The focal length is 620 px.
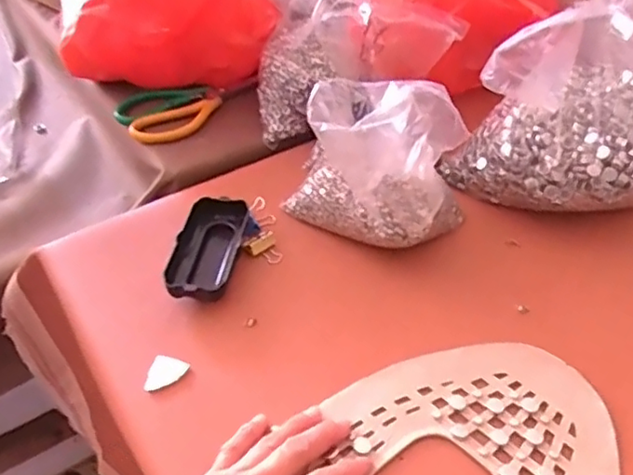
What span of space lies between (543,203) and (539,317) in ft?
0.354

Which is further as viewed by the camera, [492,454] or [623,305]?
[623,305]

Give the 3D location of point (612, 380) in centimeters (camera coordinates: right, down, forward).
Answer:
(21.1, 10.2, 43.9)

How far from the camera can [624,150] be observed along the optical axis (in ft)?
1.660

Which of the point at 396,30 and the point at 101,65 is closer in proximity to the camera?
the point at 396,30

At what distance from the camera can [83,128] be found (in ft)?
2.748

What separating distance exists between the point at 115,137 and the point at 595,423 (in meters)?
0.636

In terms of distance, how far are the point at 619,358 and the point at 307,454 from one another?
0.811ft

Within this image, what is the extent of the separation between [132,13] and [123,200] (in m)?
0.208

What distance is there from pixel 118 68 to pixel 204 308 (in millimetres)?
418

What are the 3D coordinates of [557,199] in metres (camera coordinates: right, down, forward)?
(0.205, -0.032, 0.525)

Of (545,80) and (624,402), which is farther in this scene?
(545,80)

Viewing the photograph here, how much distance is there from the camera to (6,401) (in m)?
1.306

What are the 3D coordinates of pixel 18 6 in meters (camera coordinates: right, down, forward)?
(-0.492, -0.380, 1.014)

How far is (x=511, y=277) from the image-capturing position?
51.6cm

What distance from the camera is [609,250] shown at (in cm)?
53.7

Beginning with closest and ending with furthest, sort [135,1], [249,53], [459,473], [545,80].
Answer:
1. [459,473]
2. [545,80]
3. [135,1]
4. [249,53]

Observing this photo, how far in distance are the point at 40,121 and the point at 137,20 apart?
298 millimetres

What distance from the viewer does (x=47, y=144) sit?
85.2cm

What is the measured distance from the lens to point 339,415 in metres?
0.414

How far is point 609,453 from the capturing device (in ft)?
1.300

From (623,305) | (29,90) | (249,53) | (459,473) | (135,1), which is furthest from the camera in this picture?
(29,90)

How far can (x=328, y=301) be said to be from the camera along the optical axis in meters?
0.510
